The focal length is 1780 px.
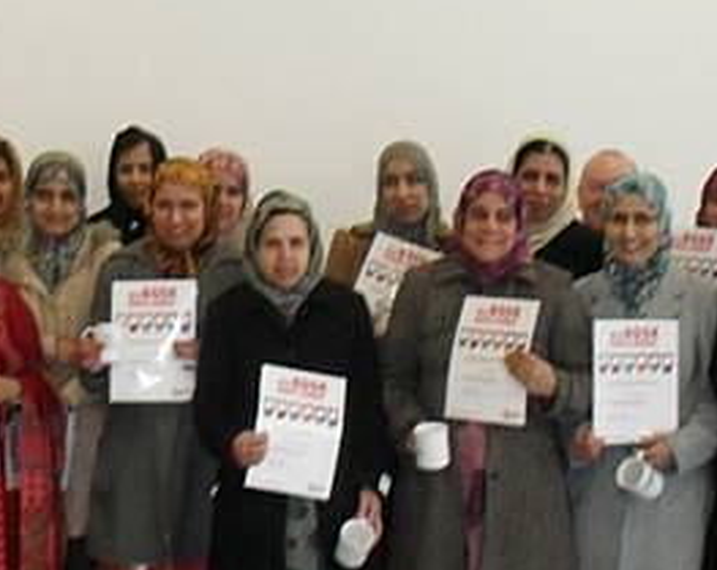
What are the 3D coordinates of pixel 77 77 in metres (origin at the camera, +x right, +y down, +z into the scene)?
(-0.99, -0.73, 6.27)

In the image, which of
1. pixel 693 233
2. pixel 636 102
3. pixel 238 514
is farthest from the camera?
pixel 636 102

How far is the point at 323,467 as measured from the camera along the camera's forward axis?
4.57m

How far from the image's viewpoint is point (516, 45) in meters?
6.36

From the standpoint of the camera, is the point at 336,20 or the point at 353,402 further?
the point at 336,20

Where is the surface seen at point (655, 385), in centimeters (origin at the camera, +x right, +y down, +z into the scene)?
(78, 27, 468)

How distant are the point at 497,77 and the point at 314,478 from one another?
226 centimetres

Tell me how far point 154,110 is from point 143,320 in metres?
1.64

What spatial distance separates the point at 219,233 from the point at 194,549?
3.35ft

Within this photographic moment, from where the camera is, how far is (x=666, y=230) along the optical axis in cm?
481

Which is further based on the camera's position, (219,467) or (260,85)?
(260,85)

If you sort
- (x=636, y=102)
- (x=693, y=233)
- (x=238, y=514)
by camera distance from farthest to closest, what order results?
(x=636, y=102) > (x=693, y=233) > (x=238, y=514)

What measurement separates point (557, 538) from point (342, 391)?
2.28 ft

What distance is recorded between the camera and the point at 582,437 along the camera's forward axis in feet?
15.4

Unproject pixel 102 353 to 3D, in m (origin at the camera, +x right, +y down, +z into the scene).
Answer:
(-0.70, 0.19, 4.81)

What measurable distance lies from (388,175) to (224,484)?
1.31 m

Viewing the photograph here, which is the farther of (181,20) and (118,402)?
(181,20)

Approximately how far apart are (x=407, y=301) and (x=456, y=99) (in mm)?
1692

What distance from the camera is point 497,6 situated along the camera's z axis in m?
6.36

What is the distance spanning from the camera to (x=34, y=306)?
511cm

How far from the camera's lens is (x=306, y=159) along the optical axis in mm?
6310

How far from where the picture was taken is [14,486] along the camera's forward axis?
16.2 ft

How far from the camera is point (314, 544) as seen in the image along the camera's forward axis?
182 inches
